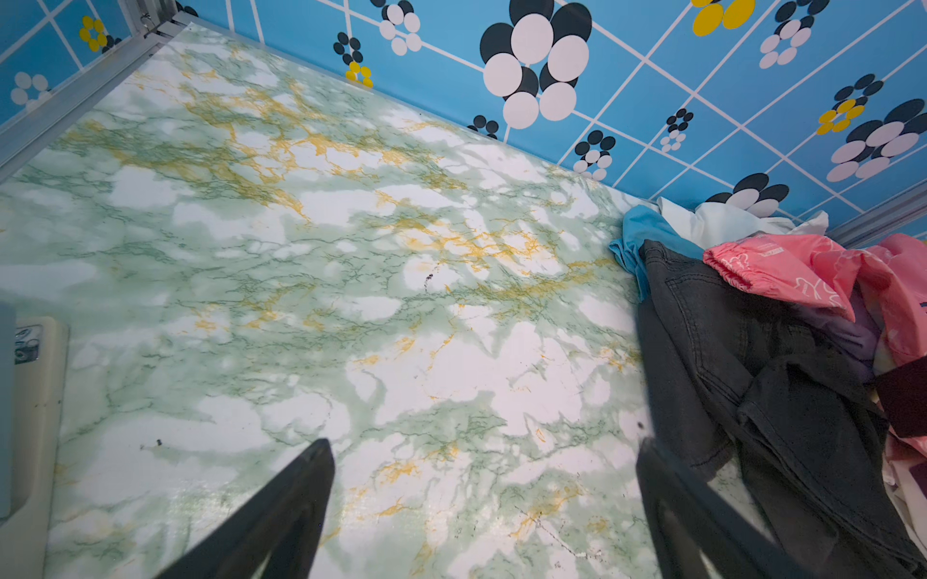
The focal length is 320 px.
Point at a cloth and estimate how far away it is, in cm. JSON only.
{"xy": [770, 379], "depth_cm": 34.6}
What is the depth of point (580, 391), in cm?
34.4
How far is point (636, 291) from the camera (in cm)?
46.0
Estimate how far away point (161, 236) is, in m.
0.26
